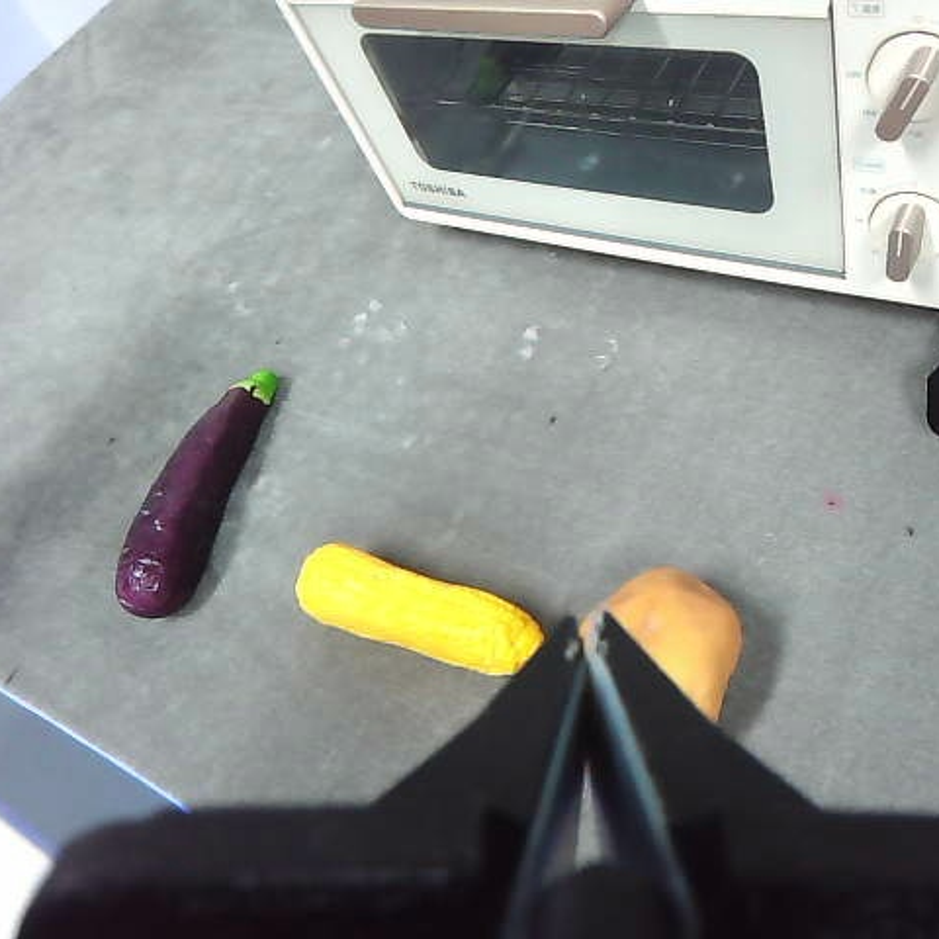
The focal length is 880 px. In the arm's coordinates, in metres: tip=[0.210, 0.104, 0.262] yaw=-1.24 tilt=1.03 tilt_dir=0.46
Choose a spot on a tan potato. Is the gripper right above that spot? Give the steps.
Tan potato: at (683, 625)
Where the gripper would land: (725, 935)
Error right in the picture ≈ -0.003 m
Error up in the picture ≈ 0.098 m
Picture right, in the arm's axes = (cos(yaw), sin(yaw)) = (cos(-1.24), sin(-1.24)) = (0.325, -0.946)
Picture up, in the arm's axes = (-sin(yaw), cos(yaw)) = (0.946, 0.325)
Move = error right * picture right + error up * picture up = -0.003 * (0.325, -0.946) + 0.098 * (0.946, 0.325) = (0.092, 0.035) m
Goal = tip + move = (0.210, 0.104) + (0.092, 0.035) = (0.302, 0.139) m
Distance to move = sqrt(0.092^2 + 0.035^2) = 0.098 m
Lined up (within 0.02 m)? 0.098 >= 0.02, so no
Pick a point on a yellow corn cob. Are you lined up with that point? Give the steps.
Yellow corn cob: at (353, 591)
Where the gripper would land: (725, 935)
Error right in the picture ≈ -0.159 m
Error up in the picture ≈ 0.142 m
Picture right, in the arm's axes = (cos(yaw), sin(yaw)) = (cos(-1.24), sin(-1.24)) = (0.325, -0.946)
Picture up, in the arm's axes = (-sin(yaw), cos(yaw)) = (0.946, 0.325)
Move = error right * picture right + error up * picture up = -0.159 * (0.325, -0.946) + 0.142 * (0.946, 0.325) = (0.083, 0.197) m
Goal = tip + move = (0.210, 0.104) + (0.083, 0.197) = (0.293, 0.301) m
Distance to move = sqrt(0.083^2 + 0.197^2) = 0.214 m
Lined up (within 0.02 m)? 0.214 >= 0.02, so no
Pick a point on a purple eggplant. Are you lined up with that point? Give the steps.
Purple eggplant: at (171, 536)
Where the gripper would land: (725, 935)
Error right in the picture ≈ -0.273 m
Error up in the picture ≈ 0.191 m
Picture right, in the arm's axes = (cos(yaw), sin(yaw)) = (cos(-1.24), sin(-1.24)) = (0.325, -0.946)
Picture up, in the arm's axes = (-sin(yaw), cos(yaw)) = (0.946, 0.325)
Move = error right * picture right + error up * picture up = -0.273 * (0.325, -0.946) + 0.191 * (0.946, 0.325) = (0.092, 0.320) m
Goal = tip + move = (0.210, 0.104) + (0.092, 0.320) = (0.302, 0.424) m
Distance to move = sqrt(0.092^2 + 0.320^2) = 0.333 m
Lined up (within 0.02 m)? 0.333 >= 0.02, so no
